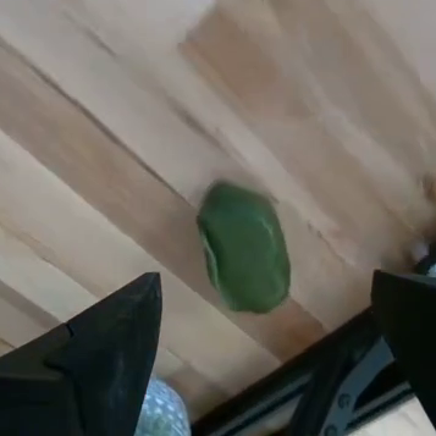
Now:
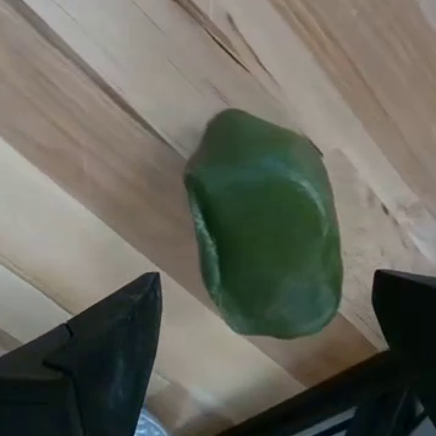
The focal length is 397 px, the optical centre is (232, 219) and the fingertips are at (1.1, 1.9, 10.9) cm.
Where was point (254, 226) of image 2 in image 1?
[237, 243]
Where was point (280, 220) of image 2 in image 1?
[250, 240]
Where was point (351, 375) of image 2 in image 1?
[310, 350]
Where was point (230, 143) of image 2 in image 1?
[223, 200]
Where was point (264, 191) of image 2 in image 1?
[242, 227]
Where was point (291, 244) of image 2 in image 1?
[257, 252]
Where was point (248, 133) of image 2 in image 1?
[234, 195]
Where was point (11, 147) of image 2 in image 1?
[80, 197]
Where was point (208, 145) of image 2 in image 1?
[210, 201]
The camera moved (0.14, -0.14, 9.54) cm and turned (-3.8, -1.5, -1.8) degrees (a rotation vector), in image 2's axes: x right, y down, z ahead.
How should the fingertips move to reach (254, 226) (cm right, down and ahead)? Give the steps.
Same point in image 1: (237, 243)
Lens distortion: small
Corrected for the turn = (237, 243) rotated by (3.8, 1.5, 1.8) degrees = (247, 217)
Parallax in y = 217 - 226 = -9 px, too small to triangulate
Estimated depth: about 10.9 cm
Right of the camera = (x - centre x) * depth / focal length = (254 - 232) * 10.9 / 397 = 0.6 cm
Down from the camera = (y - centre y) * depth / focal length = (226 - 219) * 10.9 / 397 = 0.2 cm
Offset = (right, down, depth) - fingertips = (0.6, 0.2, 10.9) - (1.1, 1.9, 10.9) = (-0.5, -1.7, 0.0) cm
Between the fingers? maybe
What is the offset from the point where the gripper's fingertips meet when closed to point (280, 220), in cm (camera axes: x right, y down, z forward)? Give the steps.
Same point in image 1: (250, 240)
Lens distortion: small
Corrected for the turn = (250, 240) rotated by (3.8, 1.5, 1.8) degrees = (260, 214)
Parallax in x = 260 - 280 = -20 px
Pixels from centre = 260 - 232 = 28 px
Depth = (focal length * move right - pixels from centre * move ahead) / parallax = (397 * 0.14 - 28 * 9.54) / (-20) = (55.58 - 267.12) / (-20) = -211.54 / (-20) = 10.6 cm
Right of the camera = (x - centre x) * depth / focal length = (280 - 232) * 10.6 / 397 = 1.3 cm
Down from the camera = (y - centre y) * depth / focal length = (220 - 219) * 10.6 / 397 = 0.0 cm
Offset = (right, down, depth) - fingertips = (1.3, 0.0, 10.6) - (1.1, 1.9, 10.9) = (0.2, -1.9, -0.3) cm
Between the fingers? no
